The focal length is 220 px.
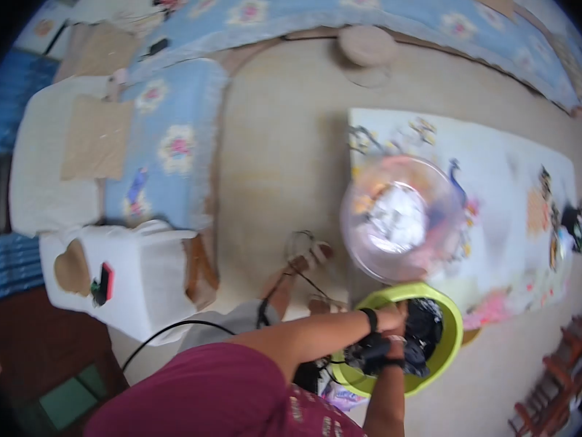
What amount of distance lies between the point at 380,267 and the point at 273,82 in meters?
1.046

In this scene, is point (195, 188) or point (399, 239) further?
point (195, 188)

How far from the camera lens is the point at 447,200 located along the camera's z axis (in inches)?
23.74

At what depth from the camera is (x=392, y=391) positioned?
333 millimetres

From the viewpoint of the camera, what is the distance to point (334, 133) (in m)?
1.019

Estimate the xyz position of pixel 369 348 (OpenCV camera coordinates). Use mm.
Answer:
(143, 237, 341)

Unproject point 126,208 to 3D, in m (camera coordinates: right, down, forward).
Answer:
(-0.763, -0.058, 0.831)

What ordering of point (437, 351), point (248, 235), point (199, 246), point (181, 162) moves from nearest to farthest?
point (437, 351) < point (181, 162) < point (199, 246) < point (248, 235)

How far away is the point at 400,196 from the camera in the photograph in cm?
59.1

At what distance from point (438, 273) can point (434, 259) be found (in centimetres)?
5.6

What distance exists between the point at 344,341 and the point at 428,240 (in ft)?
1.588

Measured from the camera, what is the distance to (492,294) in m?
0.575

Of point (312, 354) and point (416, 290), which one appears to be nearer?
point (312, 354)

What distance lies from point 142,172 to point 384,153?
37.78 inches

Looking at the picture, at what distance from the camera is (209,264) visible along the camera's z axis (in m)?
1.126

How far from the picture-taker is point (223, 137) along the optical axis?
1133 mm

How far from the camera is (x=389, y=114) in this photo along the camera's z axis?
2.049 feet

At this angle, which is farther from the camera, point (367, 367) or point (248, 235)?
point (248, 235)

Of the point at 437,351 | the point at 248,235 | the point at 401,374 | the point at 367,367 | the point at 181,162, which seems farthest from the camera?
the point at 248,235

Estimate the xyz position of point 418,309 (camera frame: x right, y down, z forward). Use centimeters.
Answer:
(37.2, 26.4, 54.2)

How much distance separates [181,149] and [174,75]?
0.407m

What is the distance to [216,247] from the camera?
1.206m

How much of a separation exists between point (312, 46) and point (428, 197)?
3.436 feet
